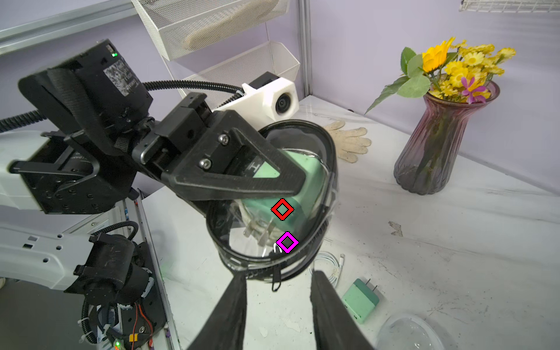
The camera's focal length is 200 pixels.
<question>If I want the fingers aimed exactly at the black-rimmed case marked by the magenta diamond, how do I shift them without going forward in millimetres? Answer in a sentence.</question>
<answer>I'd say 6 millimetres to the right and 7 millimetres up.</answer>
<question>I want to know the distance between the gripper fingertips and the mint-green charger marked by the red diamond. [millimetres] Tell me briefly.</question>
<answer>About 34 millimetres.</answer>
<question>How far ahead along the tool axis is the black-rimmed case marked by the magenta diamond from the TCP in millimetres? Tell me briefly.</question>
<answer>18 millimetres forward.</answer>
